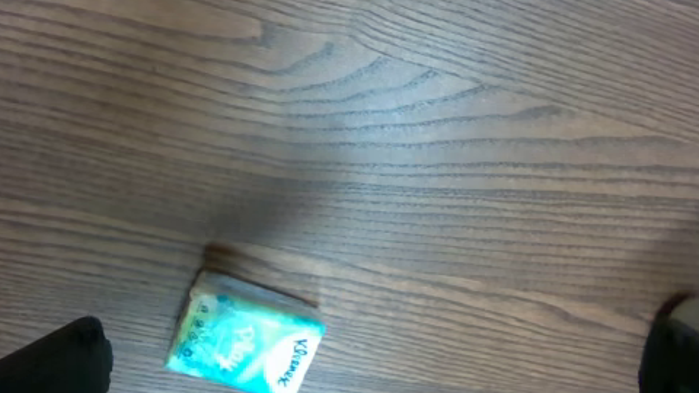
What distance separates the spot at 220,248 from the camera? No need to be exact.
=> Approx. 270 mm
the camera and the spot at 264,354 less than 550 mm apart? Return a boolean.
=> True
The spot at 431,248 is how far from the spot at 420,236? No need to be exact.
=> Approx. 11 mm
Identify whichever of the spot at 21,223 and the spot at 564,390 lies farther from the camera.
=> The spot at 564,390
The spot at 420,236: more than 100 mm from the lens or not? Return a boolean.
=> True
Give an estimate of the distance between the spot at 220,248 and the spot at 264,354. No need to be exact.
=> Approx. 63 mm
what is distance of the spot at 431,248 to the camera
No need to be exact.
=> Approx. 293 mm
